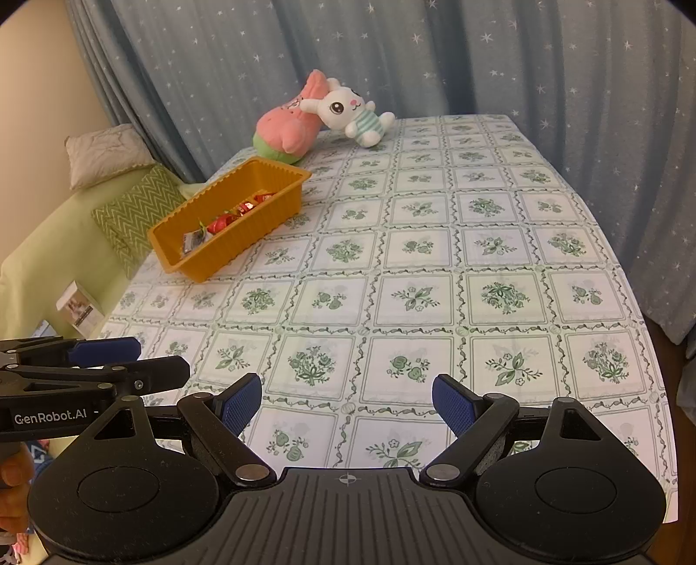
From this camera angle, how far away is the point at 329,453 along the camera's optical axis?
0.862 feet

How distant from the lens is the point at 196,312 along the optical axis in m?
0.43

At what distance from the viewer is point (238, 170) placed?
593 mm

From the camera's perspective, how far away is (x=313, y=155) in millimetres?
707

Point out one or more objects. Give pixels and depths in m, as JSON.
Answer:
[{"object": "orange plastic tray", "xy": [261, 221], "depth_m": 0.489}]

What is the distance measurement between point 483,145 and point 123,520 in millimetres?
709

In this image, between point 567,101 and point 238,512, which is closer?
point 238,512

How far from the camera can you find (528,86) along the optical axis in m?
0.62

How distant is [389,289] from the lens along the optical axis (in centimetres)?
37.5

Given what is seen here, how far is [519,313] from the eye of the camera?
306 mm

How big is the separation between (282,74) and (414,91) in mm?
464

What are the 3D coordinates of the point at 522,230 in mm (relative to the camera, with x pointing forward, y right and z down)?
(386, 235, -94)

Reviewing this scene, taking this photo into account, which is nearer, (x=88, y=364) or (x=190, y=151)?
(x=88, y=364)

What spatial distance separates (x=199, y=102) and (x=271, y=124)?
2.595 feet

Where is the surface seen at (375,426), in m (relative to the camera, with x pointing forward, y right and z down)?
(0.271, 0.025, 0.110)

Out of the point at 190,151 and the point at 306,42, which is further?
the point at 190,151

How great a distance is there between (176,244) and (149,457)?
607mm

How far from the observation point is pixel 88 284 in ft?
3.62
